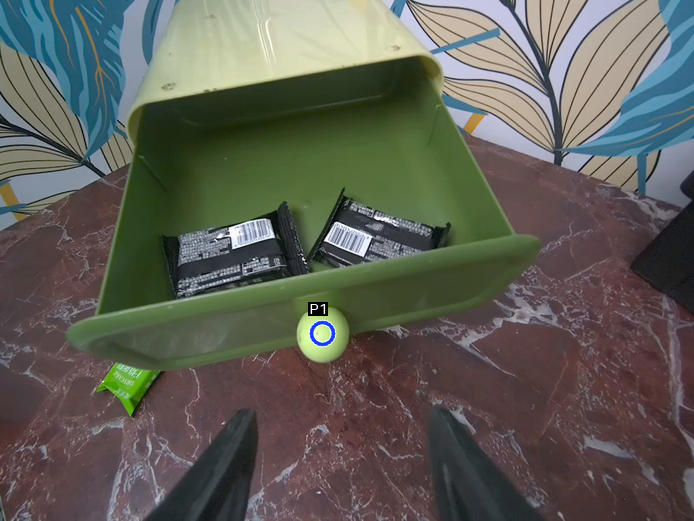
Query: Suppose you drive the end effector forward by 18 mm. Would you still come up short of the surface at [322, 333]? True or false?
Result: True
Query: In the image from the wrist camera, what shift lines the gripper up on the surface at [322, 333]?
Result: 9 mm to the left / 5 mm up
